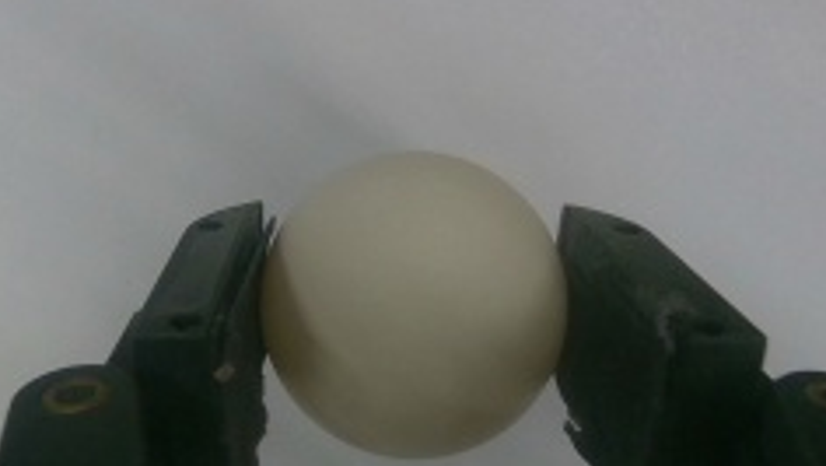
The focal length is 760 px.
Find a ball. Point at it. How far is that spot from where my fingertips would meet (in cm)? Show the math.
Where the fingertips would meet: pixel (394, 271), depth ≈ 11.2 cm
Ball: pixel (414, 289), depth ≈ 8.5 cm
Forward = object depth − fingertip depth = 8.5 − 11.2 = -2.7 cm
Right of the fingertips ≈ 0.0 cm
Down from the fingertips ≈ 0.0 cm
Total distance = √(forward² + right² + down²) = √((-2.7)² + 0.0² + 0.0²) = 2.7 cm
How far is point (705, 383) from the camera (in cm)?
7.1
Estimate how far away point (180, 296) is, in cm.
8.2
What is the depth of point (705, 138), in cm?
23.1
